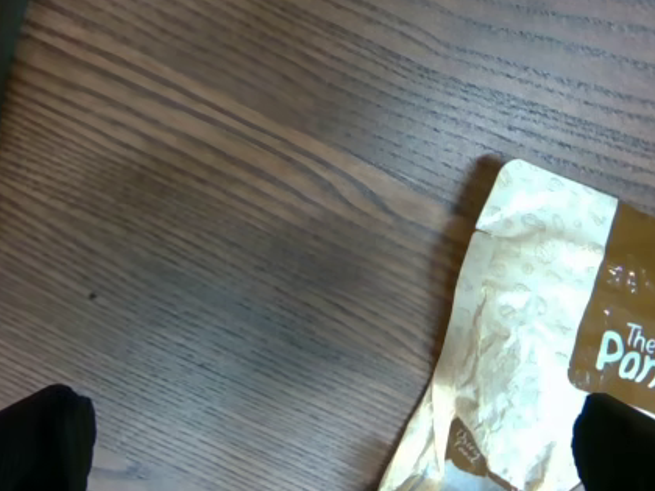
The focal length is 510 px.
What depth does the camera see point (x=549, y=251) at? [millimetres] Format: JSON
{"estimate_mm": 175}
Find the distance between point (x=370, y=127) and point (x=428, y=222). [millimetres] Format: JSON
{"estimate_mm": 43}
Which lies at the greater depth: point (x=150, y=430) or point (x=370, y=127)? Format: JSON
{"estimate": "point (x=150, y=430)"}
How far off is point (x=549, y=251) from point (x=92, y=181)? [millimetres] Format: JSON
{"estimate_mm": 174}
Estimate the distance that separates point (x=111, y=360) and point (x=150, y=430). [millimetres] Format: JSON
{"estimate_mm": 36}
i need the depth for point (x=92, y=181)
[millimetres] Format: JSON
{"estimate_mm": 199}
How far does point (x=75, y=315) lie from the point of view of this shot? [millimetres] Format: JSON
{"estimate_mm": 212}
